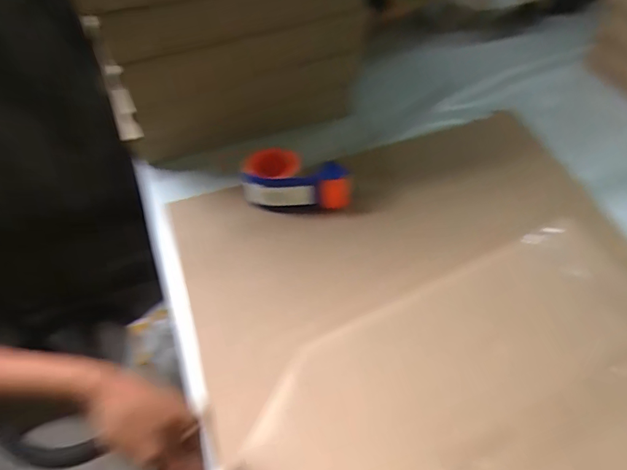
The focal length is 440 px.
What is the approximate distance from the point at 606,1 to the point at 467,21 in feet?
0.84

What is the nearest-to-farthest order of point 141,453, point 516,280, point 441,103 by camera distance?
1. point 141,453
2. point 516,280
3. point 441,103

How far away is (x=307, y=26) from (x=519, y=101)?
1.339 feet

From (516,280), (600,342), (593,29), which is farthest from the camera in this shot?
(593,29)

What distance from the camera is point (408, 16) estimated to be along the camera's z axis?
3.014 ft

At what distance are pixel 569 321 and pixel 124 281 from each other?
1245 mm

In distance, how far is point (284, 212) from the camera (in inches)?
26.25

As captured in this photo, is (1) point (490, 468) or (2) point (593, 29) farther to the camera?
(2) point (593, 29)

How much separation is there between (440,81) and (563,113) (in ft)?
0.72

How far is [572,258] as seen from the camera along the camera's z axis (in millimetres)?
538

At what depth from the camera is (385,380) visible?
44.5 centimetres

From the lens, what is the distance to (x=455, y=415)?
42.3cm

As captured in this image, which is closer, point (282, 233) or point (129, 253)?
point (282, 233)

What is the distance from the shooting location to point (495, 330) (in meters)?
0.48

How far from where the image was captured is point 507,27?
960 millimetres

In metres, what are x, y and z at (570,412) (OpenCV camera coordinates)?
(0.243, 0.167, 0.420)

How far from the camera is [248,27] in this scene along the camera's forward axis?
63.5 cm

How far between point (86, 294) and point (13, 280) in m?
0.20

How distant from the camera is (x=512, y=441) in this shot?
15.89 inches

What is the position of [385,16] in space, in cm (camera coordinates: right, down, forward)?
(14.5, -43.6, 89.0)

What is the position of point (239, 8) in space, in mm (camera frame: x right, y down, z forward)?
(-101, -310, 607)

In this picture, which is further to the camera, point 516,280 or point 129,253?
point 129,253

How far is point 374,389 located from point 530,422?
5.75 inches
